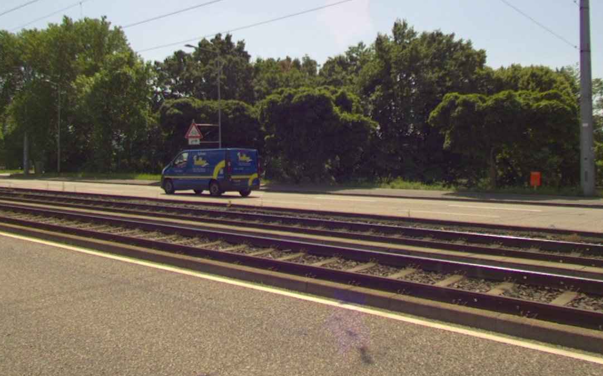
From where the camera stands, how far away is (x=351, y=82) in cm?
4765

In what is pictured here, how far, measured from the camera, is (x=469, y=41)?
156 feet

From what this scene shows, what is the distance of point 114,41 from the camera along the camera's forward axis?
60265 mm

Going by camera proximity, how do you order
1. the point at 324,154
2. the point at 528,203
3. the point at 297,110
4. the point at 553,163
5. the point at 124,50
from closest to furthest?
1. the point at 528,203
2. the point at 297,110
3. the point at 324,154
4. the point at 553,163
5. the point at 124,50

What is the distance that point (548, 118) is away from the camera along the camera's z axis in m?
23.4

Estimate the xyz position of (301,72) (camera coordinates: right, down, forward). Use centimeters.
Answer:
(-4, -1191, 5798)

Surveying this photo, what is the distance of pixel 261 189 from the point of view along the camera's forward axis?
21215 millimetres

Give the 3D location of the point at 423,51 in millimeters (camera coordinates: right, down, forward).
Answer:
(9642, -10573, 43907)

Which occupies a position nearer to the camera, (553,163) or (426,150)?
(553,163)

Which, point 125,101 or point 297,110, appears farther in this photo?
point 125,101

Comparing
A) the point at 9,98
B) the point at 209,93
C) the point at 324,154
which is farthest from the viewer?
the point at 9,98

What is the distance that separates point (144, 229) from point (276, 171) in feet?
33.7

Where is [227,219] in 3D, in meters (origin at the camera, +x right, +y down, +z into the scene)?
(-1.98, 0.80, 14.74)

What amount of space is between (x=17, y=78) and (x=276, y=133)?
41665 millimetres

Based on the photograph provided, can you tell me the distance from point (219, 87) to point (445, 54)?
18.7 m

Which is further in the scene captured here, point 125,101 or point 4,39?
point 4,39

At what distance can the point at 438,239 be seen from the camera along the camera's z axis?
10924 millimetres

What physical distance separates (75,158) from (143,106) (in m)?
19.6

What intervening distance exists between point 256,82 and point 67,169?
85.6 ft

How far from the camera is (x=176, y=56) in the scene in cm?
4597

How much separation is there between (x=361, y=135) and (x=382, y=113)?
55.0 feet

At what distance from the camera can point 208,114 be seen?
3682 cm

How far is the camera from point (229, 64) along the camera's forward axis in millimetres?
45466
